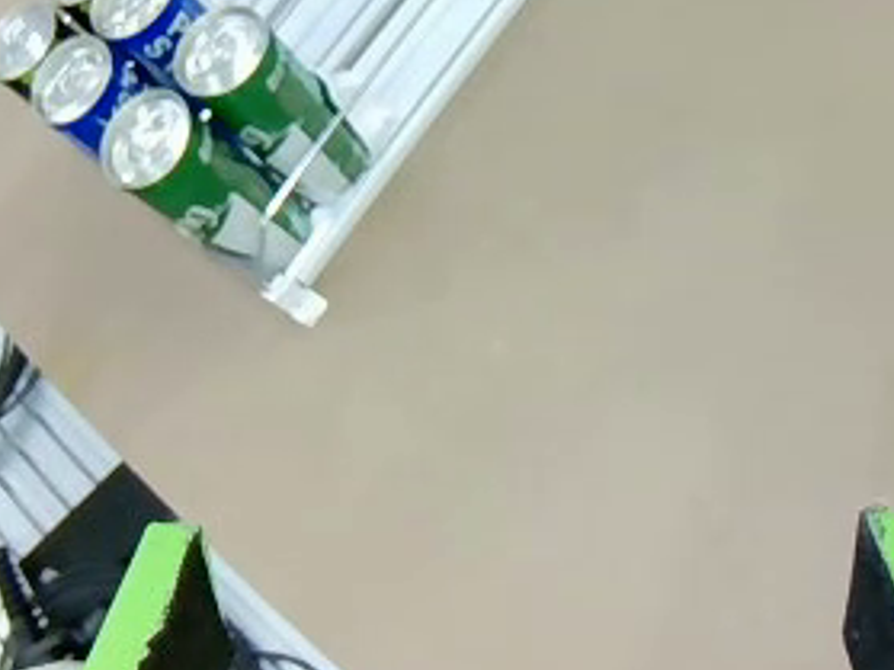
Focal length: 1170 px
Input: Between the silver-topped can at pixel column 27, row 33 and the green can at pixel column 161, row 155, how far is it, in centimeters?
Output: 16.3 centimeters
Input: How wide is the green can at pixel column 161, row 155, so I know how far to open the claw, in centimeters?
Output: 4.8 centimeters
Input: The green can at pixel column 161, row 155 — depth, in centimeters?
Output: 53.4 centimeters
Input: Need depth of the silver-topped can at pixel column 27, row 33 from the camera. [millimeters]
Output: 622 millimeters
